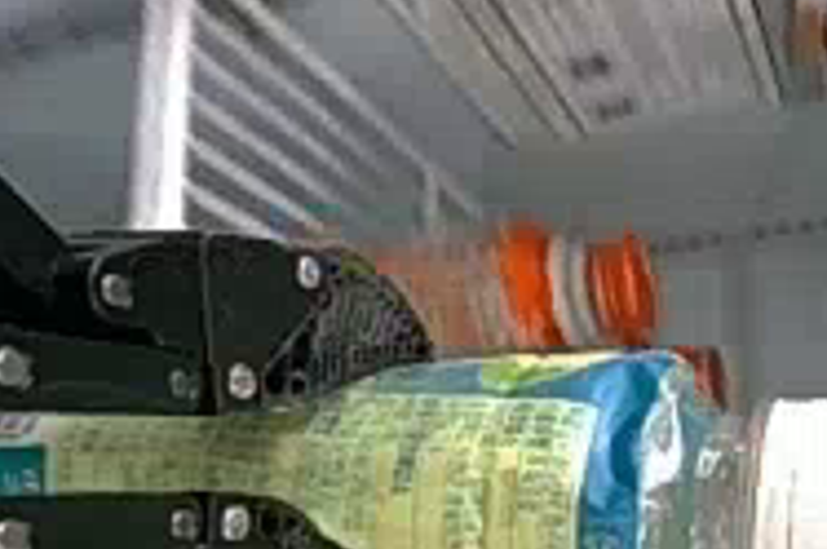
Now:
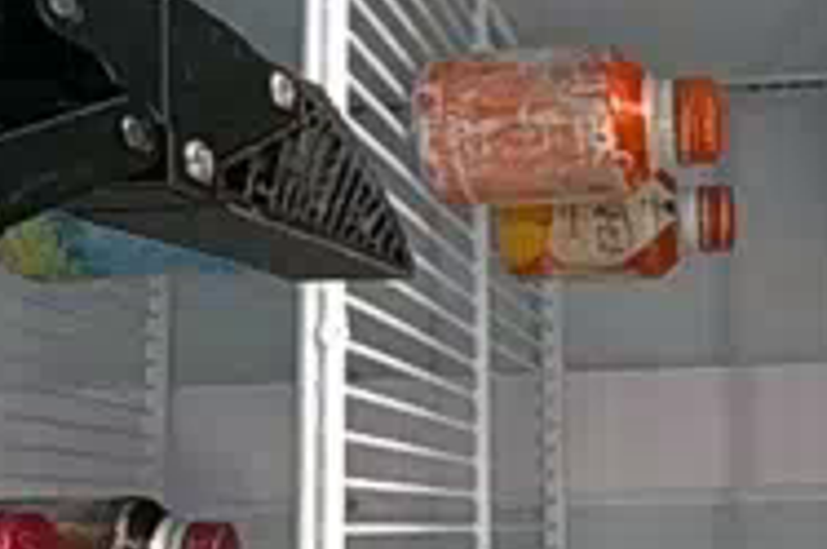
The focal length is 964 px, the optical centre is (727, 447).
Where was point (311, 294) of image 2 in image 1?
hidden
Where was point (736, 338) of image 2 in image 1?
hidden
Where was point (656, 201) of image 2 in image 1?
hidden
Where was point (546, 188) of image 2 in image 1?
hidden
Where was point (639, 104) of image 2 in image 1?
[544, 277]
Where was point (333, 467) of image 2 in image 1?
out of view
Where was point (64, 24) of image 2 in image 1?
on the gripper
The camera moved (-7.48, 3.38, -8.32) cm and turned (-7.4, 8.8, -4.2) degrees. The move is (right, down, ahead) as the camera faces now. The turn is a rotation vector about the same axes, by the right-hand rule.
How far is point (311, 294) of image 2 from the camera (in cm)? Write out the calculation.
In image 1: hidden, so can't triangulate
Depth by eye ≈ 33.2 cm
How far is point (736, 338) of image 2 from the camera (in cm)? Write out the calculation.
In image 1: hidden, so can't triangulate
Depth by eye ≈ 67.6 cm
